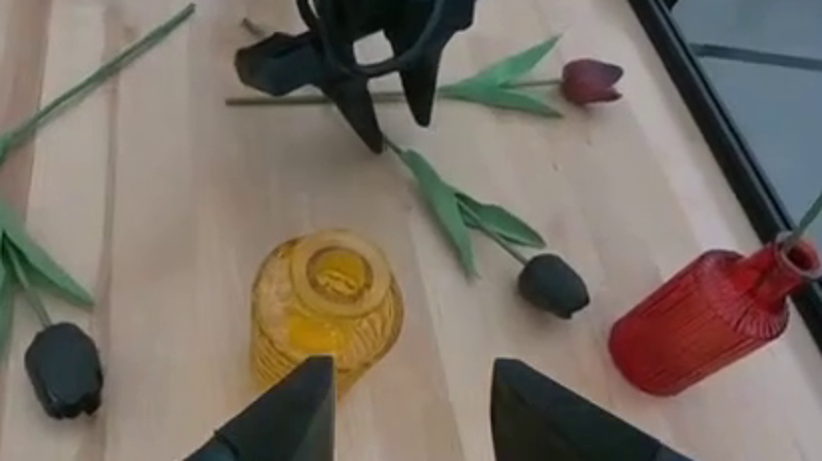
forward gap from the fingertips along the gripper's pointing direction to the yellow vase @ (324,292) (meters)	0.163
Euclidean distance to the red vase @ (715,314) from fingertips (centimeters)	31.1
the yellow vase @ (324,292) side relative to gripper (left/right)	left
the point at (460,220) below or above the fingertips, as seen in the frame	above
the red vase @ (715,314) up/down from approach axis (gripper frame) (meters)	0.093 down
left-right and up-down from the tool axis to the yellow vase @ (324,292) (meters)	0.025 left, then 0.052 down
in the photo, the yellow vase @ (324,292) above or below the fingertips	above
